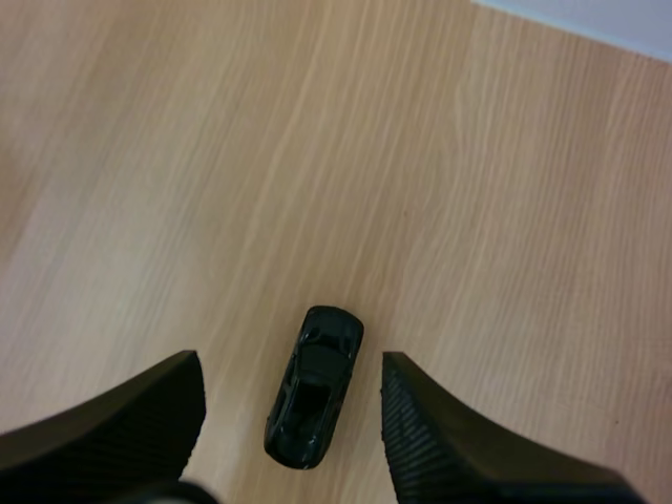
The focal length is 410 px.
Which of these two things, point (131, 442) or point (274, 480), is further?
point (274, 480)

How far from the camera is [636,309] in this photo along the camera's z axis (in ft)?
0.66

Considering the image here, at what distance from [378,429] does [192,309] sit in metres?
0.10

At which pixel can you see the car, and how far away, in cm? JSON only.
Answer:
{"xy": [314, 387], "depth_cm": 16.6}

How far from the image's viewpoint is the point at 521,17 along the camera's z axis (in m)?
0.22

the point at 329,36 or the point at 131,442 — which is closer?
the point at 131,442

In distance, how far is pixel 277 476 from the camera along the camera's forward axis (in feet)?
0.59

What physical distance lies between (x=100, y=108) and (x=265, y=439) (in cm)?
17.8

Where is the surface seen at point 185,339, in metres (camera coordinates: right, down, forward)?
(-0.071, 0.039, 0.188)

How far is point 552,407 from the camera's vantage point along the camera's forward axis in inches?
7.54

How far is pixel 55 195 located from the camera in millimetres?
195

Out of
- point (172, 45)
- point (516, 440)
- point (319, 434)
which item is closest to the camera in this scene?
point (516, 440)

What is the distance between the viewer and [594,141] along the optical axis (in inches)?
8.38

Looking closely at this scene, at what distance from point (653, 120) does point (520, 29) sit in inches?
3.40

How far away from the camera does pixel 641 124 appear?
0.707ft

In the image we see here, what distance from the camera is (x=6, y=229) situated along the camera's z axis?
0.19 m

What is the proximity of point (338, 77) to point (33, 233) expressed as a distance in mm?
169

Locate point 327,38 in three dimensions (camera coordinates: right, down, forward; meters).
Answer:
(-0.006, -0.115, 0.214)
